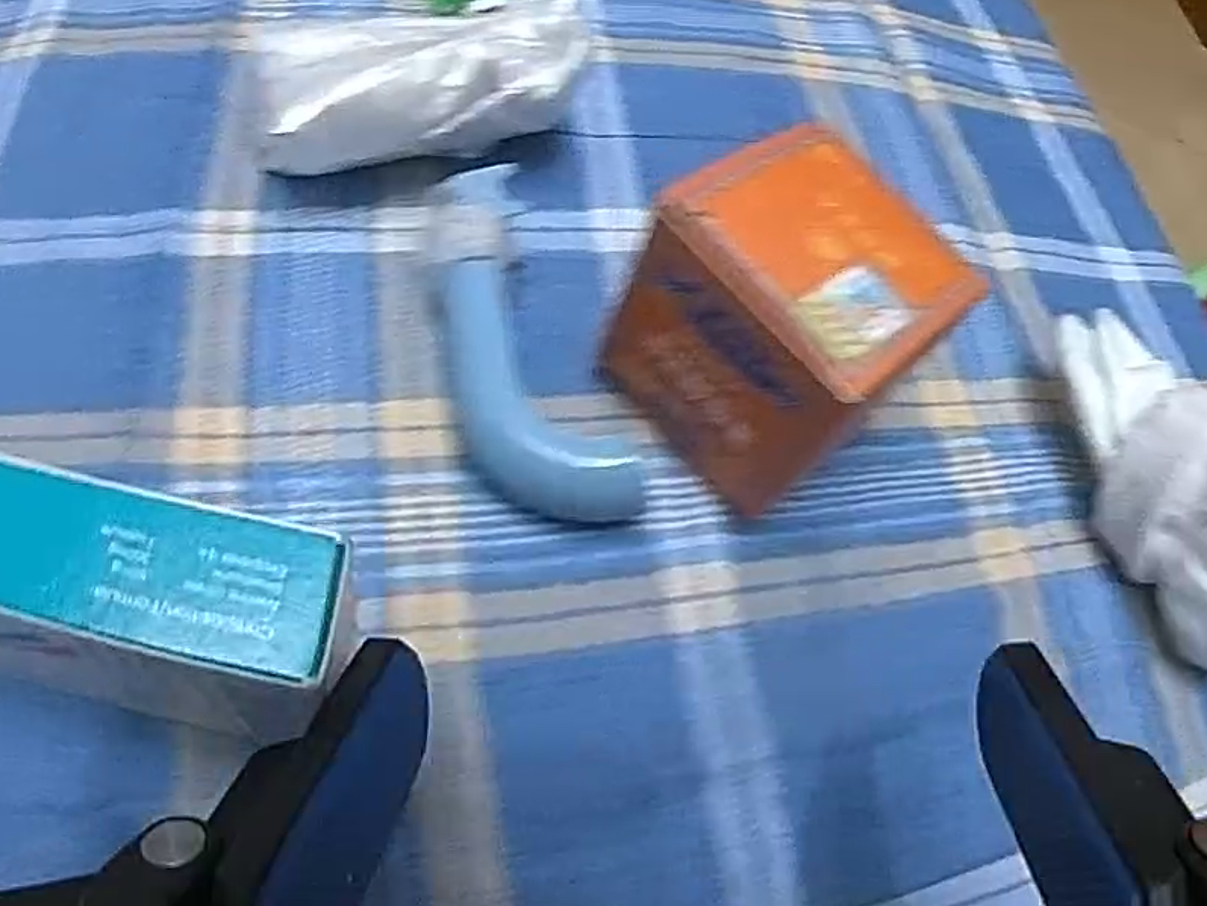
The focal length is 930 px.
Turned upside down by a half turn, would the image show the orange box seen at (794, 318) in its left half? Yes.
With columns numbered from the right edge, is the column shift that would bring the orange box seen at (794, 318) to the centre positive or negative? Positive.
